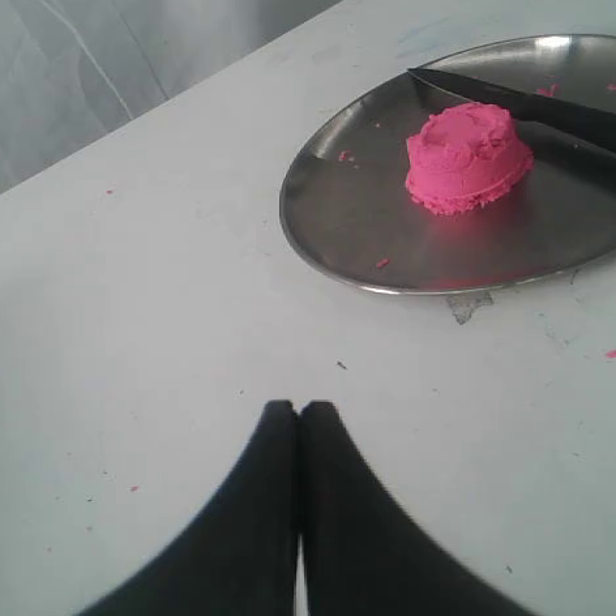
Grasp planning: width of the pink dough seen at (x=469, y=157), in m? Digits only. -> 0.070
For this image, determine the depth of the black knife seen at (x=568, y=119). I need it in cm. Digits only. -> 36.8
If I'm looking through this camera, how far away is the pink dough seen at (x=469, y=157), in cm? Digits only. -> 36.3
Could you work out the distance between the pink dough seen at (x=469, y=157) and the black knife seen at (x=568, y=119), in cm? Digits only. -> 6.1
